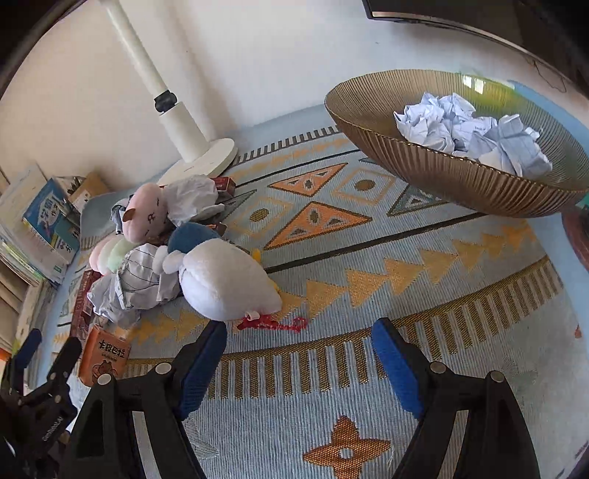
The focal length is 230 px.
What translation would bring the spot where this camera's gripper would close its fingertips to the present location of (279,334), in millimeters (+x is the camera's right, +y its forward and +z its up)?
(-12, 7, -9)

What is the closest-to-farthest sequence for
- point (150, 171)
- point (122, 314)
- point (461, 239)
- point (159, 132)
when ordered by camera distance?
point (461, 239) → point (122, 314) → point (159, 132) → point (150, 171)

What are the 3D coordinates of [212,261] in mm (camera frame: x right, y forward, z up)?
(-40, 102, 0)

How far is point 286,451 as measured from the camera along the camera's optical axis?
0.303 ft

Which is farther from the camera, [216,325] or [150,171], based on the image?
[150,171]

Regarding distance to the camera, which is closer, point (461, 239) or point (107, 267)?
point (461, 239)

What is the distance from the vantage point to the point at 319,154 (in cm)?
24.1

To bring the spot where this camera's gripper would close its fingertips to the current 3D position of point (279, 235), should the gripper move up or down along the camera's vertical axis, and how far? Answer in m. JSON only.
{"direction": "up", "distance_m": 0.058}

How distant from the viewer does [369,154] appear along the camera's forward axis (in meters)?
0.14

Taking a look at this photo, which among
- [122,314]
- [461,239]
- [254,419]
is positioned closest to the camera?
[254,419]

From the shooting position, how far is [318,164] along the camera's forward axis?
229 mm

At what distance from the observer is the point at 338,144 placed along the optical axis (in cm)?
24.5

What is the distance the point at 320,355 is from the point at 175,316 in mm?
125

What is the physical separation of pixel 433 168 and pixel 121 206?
0.31 metres

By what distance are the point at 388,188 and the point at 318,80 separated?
277mm

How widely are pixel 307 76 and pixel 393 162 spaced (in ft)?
1.01

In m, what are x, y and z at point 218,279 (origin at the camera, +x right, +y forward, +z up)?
(-0.036, 0.100, -0.008)

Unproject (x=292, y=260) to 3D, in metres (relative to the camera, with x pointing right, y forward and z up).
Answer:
(-0.004, 0.166, 0.000)

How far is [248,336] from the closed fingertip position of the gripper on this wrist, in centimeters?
3.7

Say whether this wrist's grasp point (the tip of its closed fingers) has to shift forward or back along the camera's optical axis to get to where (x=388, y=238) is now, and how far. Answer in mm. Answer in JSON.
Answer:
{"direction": "forward", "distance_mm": 23}

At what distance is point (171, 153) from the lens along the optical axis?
0.37 meters

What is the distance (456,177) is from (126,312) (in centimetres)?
25.9

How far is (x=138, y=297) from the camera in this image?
149 millimetres

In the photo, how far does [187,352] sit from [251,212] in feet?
0.52

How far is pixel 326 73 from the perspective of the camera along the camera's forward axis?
0.941ft

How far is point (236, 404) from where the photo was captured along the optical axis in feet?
0.38

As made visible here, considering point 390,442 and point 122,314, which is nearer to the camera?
point 390,442
